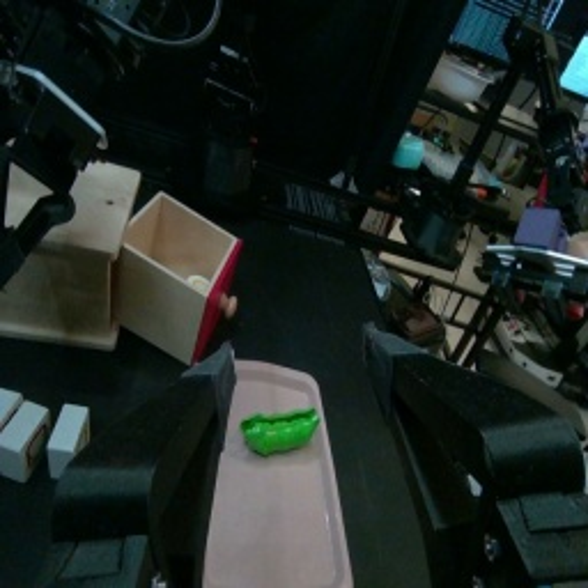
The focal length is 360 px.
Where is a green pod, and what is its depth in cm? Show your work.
Location: (283, 432)
Opposite edges: (245, 436), (313, 429)
Size in the image = sqrt((313 - 245)**2 + (436 - 429)**2) = 68 px
Physical size ~ 7.8 cm
Depth = focal length * physical size / size in the image = 360 * 7.8 / 68 = 41.3 cm
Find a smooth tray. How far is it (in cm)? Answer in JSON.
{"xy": [276, 520], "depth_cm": 36.1}
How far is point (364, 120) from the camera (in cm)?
84.2
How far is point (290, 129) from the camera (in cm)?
83.9
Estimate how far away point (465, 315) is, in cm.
180.3
